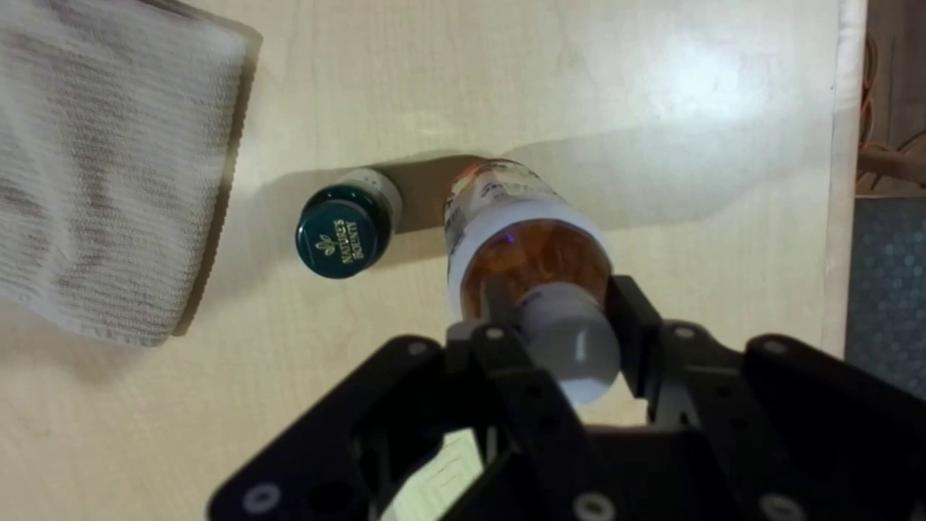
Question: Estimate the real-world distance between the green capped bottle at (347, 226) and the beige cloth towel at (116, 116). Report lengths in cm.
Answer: 19.2 cm.

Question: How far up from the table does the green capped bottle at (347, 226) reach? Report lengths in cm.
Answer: 10.9 cm.

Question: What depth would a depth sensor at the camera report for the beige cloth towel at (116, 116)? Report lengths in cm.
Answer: 33.5 cm.

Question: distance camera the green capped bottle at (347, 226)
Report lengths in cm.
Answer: 26.3 cm.

